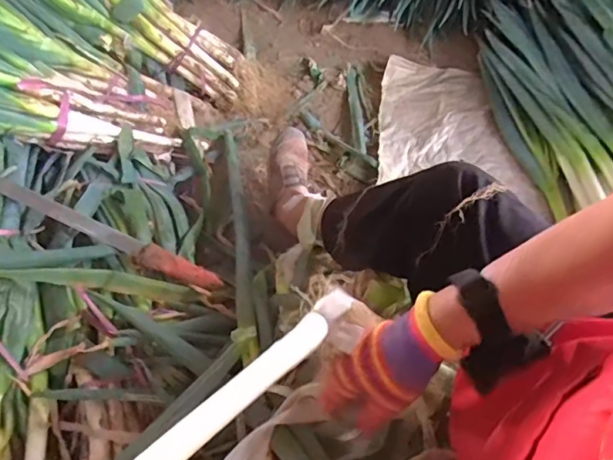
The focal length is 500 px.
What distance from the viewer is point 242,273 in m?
0.83

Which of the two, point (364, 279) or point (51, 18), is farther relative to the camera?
point (51, 18)

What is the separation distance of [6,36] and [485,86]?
41.43 inches

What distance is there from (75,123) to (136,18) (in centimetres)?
31.7

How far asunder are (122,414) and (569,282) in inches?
23.06

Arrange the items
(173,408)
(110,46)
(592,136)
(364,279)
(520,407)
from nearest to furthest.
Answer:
(520,407)
(173,408)
(364,279)
(592,136)
(110,46)

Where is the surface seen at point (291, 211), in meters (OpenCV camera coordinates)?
(-0.026, -0.033, 0.900)

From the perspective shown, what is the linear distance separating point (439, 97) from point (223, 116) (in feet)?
1.71

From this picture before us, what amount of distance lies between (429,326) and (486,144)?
81.3cm

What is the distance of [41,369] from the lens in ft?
2.30

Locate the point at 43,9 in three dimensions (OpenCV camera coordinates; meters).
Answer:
(-0.559, -0.469, 1.073)

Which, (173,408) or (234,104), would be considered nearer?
(173,408)

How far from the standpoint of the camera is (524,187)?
1.01 metres

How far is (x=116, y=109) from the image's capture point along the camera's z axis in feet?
3.41

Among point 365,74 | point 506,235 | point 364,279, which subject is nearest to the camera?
point 506,235

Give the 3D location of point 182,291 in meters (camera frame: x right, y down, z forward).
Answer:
(-0.195, 0.097, 0.792)

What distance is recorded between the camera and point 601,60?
3.260 feet

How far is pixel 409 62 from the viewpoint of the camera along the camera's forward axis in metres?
1.28

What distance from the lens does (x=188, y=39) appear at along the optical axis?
3.783 feet

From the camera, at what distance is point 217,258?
95.1cm

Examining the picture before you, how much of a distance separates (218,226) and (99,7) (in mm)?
579

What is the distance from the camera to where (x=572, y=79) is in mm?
1022

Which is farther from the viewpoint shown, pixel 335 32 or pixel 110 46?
pixel 335 32
